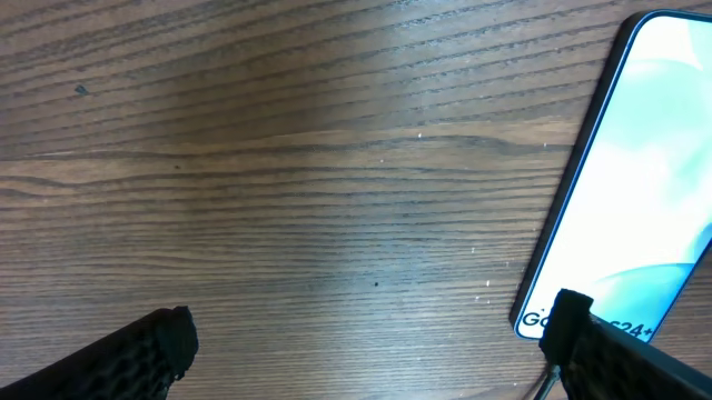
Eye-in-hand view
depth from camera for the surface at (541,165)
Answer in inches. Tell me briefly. Around 6.3 in.
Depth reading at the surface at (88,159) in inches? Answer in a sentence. Its depth is about 6.2 in.
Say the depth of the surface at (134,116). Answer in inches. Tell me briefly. About 5.9 in.
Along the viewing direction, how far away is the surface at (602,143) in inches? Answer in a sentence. It's about 5.9 in away.
